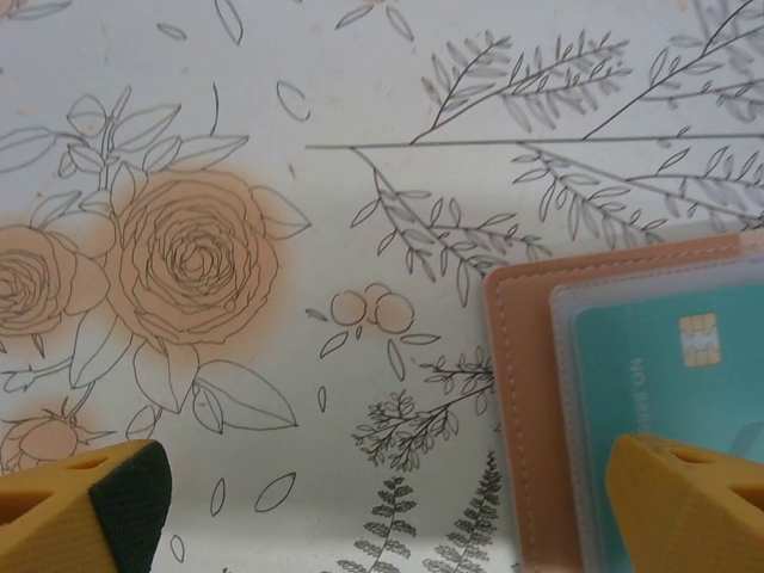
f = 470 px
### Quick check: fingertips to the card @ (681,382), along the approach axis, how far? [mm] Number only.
14

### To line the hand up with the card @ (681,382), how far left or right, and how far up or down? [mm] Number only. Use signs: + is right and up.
(64, 9)

